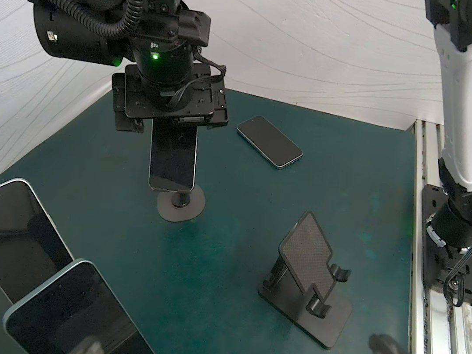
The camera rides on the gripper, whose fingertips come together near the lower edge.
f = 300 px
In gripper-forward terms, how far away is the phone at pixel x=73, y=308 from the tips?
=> 110 mm
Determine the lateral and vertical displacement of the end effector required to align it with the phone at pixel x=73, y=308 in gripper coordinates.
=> 133 mm to the left, then 103 mm down
